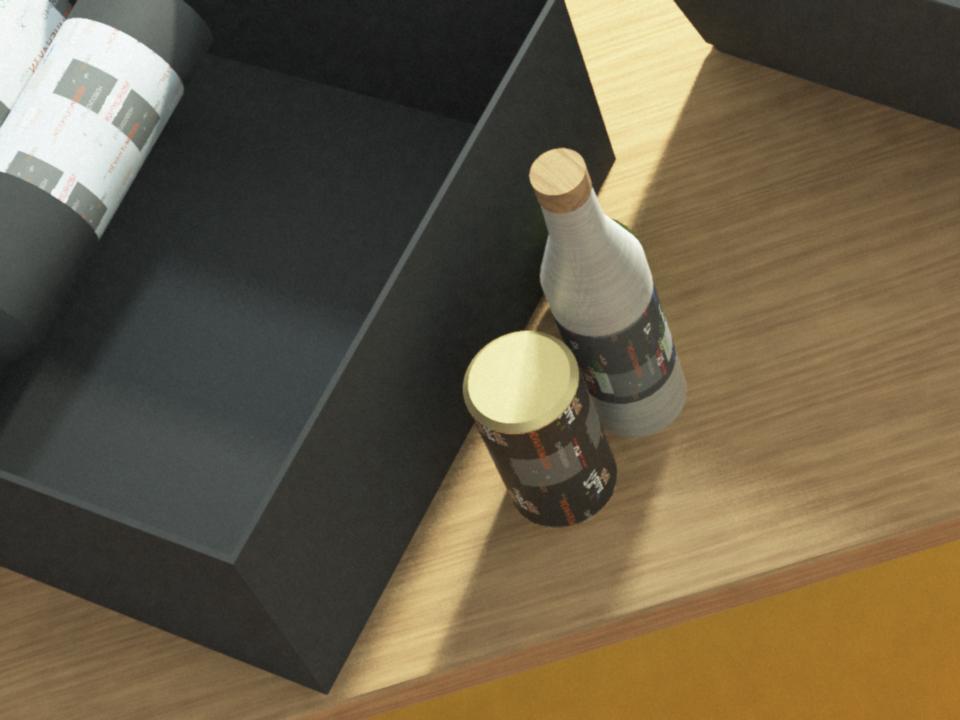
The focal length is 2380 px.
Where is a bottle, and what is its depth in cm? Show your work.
Location: (605, 303)
Edges: (551, 308), (651, 275)
Size in pixels = √((651 − 551)² + (308 − 275)²) = 105 px
Physical size ≈ 5.8 cm
Distance from the camera = focal length × physical size ÷ size in pixels = 2380 × 5.8 ÷ 105 = 131.5 cm
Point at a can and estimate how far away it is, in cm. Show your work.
Location: (541, 429)
Edges: (490, 455), (593, 405)
Size in pixels = √((593 − 490)² + (455 − 405)²) = 114 px
Physical size ≈ 6.5 cm
Distance from the camera = focal length × physical size ÷ size in pixels = 2380 × 6.5 ÷ 114 = 135.7 cm
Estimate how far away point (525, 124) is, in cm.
140.6
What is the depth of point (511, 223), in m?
1.426
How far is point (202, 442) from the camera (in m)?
1.495
